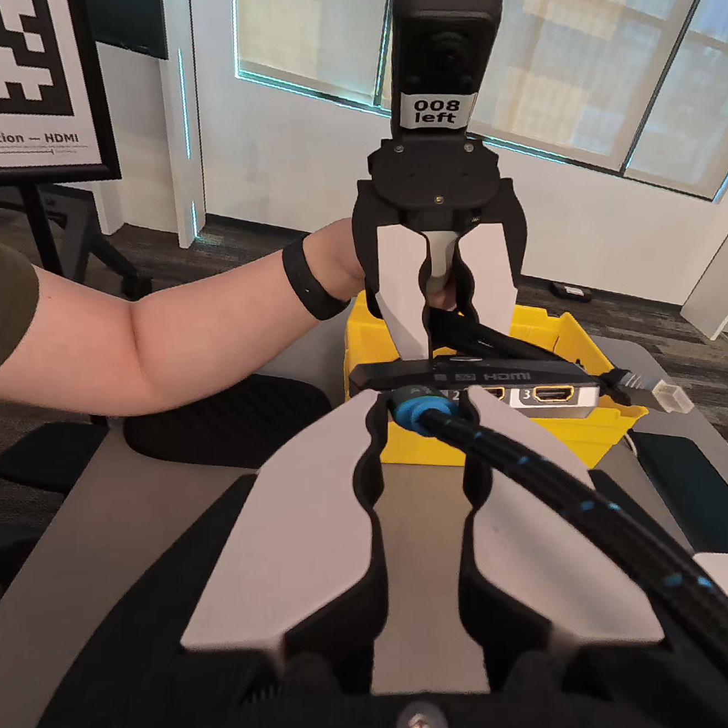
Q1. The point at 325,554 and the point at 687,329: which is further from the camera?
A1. The point at 687,329 is more distant.

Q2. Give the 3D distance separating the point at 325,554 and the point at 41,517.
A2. Approximately 140.7 cm.

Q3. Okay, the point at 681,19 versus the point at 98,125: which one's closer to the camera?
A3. It's the point at 98,125.

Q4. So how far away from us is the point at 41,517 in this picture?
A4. The depth is 119.0 cm.

